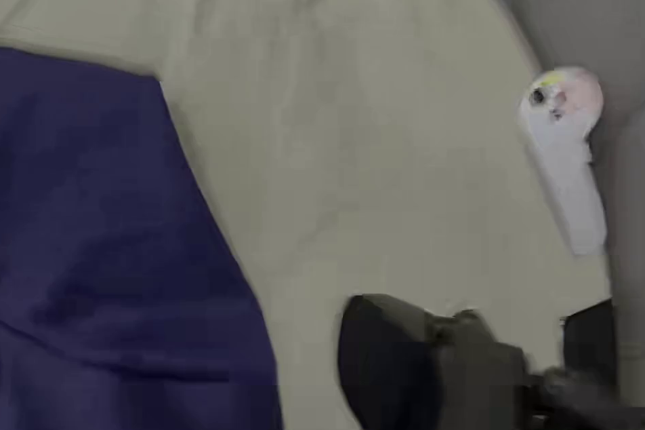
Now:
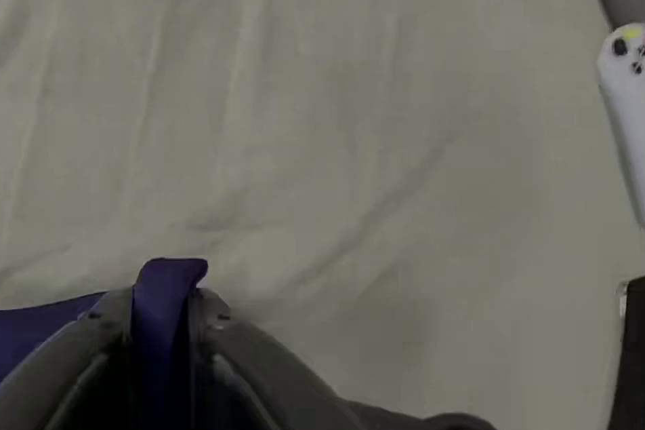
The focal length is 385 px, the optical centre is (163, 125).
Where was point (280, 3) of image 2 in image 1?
[188, 111]
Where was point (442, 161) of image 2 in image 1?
[327, 233]
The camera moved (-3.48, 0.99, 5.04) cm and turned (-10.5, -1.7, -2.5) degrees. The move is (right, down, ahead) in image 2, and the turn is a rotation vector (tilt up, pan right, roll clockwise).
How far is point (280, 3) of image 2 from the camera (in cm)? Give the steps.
Same point in image 1: (188, 111)
Lens distortion: too large to triangulate
Depth by eye: about 18.1 cm
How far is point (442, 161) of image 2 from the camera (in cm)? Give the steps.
Same point in image 1: (327, 233)
Lens distortion: too large to triangulate
Depth by eye: about 14.7 cm
